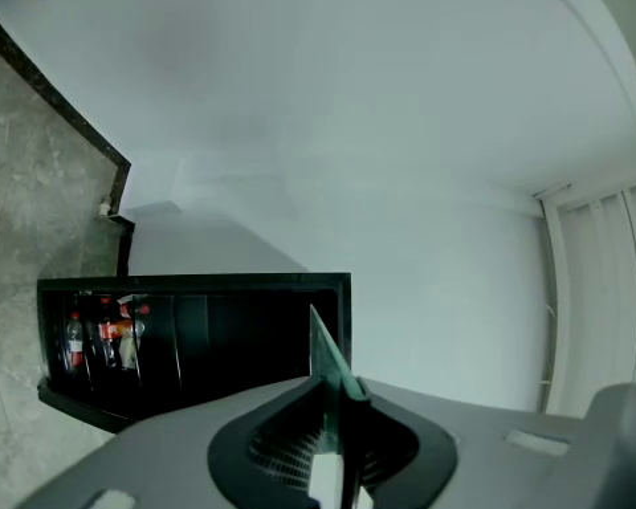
Locate the fridge and estimate the distance from the camera (cm). Not visible? Then just say unknown.
(x=196, y=332), 65 cm
From where this photo was taken, how far away is point (x=370, y=134) (cm)? A rough figure will do. Use a full sentence.
From the viewpoint of this photo, point (x=370, y=134) is 78 cm away.
At which pixel can you see a shelf, and how far away, in cm? Not visible? Then just say unknown.
(x=257, y=330), 67 cm
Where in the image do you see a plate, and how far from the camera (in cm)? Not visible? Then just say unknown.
unknown
